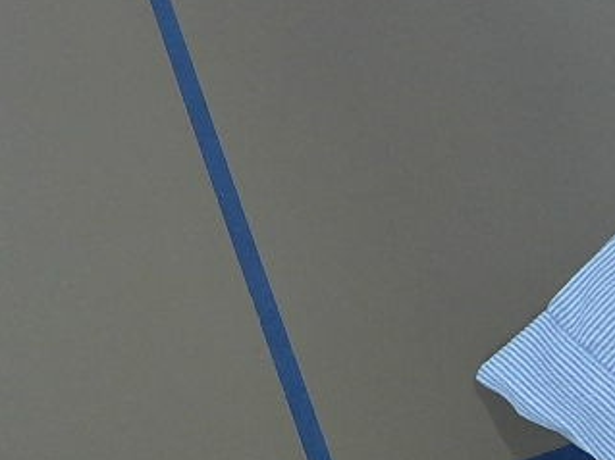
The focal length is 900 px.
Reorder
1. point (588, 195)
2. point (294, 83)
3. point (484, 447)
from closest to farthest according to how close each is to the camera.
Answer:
1. point (484, 447)
2. point (588, 195)
3. point (294, 83)

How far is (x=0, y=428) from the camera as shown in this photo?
401 mm

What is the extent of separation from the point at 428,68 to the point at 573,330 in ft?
0.458

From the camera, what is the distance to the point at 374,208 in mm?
414

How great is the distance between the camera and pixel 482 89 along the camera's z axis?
1.397 feet

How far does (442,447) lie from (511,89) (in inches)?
6.61

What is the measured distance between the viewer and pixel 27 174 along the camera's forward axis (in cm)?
43.5

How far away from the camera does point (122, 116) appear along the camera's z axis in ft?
1.439

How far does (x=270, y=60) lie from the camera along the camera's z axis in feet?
1.443

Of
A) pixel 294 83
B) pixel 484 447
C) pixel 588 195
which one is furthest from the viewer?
pixel 294 83

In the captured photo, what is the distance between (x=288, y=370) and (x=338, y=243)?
0.063 meters

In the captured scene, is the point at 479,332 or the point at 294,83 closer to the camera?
the point at 479,332

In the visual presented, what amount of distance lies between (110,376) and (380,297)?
12.8 centimetres

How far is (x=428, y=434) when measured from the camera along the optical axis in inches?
15.14

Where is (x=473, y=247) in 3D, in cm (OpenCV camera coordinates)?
(7.4, 0.8, 40.6)

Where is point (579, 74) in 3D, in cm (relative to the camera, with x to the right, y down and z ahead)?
(12.5, -7.2, 42.3)

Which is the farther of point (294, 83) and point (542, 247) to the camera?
point (294, 83)

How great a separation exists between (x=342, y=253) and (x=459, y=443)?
0.099 metres

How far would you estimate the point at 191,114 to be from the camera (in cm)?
43.6

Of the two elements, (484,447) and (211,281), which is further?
(211,281)

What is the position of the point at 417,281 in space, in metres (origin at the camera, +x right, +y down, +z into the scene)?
(0.049, 0.023, 0.403)

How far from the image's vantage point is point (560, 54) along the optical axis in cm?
42.7

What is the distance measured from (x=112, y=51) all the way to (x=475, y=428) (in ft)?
0.825
